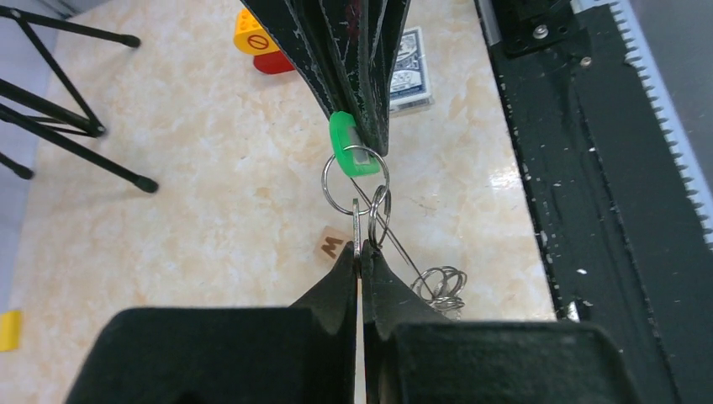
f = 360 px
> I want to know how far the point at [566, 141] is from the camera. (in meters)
Its depth is about 0.332 m.
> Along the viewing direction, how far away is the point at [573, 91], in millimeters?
341 mm, roughly.
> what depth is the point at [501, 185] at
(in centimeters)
Depth: 34.4 cm.
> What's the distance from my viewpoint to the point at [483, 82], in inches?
I'd estimate 14.8 in.
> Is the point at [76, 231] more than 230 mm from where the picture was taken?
Yes
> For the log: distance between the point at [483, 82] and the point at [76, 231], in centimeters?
They're about 57.5 cm apart.
